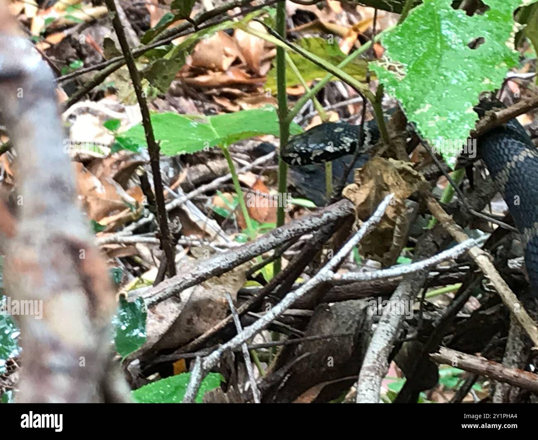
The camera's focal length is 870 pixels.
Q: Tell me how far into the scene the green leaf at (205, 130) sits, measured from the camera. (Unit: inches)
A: Roughly 22.4 inches from the viewpoint.
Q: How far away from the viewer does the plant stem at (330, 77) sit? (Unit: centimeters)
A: About 51.2 centimeters from the camera.
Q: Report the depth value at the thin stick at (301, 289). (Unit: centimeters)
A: The thin stick at (301, 289) sits about 39.7 centimeters away.
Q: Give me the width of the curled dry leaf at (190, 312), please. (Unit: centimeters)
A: Close to 3.7 centimeters.
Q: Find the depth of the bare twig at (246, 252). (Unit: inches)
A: Approximately 18.0 inches.
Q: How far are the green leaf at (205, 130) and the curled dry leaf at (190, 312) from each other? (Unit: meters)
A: That's roughly 0.138 meters.
